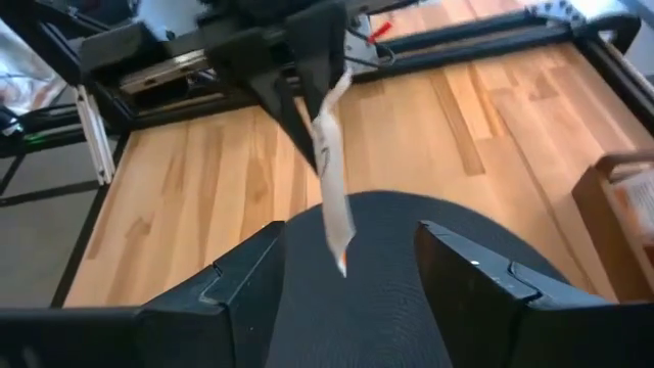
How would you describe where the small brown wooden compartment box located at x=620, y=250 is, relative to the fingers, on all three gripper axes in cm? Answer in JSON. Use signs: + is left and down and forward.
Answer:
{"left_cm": -24.6, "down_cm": 10.1, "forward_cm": 15.3}
